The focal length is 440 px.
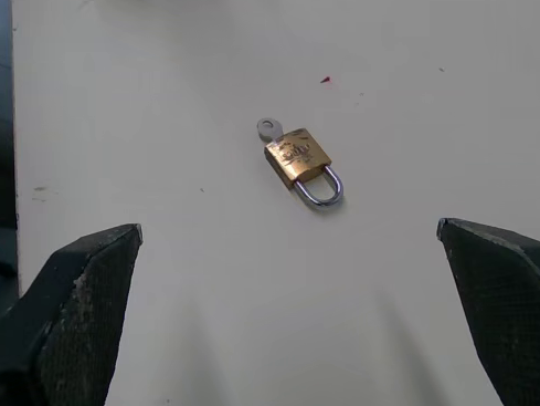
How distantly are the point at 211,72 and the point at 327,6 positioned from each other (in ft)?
0.30

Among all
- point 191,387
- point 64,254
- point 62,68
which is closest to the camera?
point 64,254

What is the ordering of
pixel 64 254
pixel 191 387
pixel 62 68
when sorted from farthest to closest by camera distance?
pixel 62 68 > pixel 191 387 > pixel 64 254

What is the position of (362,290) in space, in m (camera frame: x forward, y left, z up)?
(0.189, -0.040, -0.037)

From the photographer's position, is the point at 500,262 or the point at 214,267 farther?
the point at 214,267

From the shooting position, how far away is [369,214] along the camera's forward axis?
208 mm

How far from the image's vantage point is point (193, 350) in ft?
0.55

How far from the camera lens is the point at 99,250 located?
0.08 meters

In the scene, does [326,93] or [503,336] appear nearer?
[503,336]

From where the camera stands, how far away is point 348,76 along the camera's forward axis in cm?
24.5

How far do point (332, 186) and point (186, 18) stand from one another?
0.452ft

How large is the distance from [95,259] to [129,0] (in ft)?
0.76

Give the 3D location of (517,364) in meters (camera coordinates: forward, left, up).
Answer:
(0.076, -0.042, -0.028)

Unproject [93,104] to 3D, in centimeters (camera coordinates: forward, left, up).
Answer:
(21.9, 9.1, 5.1)

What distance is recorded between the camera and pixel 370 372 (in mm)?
173

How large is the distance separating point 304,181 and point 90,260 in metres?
0.14

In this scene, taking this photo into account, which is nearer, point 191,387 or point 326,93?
point 191,387

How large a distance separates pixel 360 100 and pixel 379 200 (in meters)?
0.06

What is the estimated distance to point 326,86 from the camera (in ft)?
0.79

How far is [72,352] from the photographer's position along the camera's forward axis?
6.4cm

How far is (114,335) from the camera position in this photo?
8.3cm

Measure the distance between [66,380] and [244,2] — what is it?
25.4cm

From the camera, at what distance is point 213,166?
21.0 centimetres
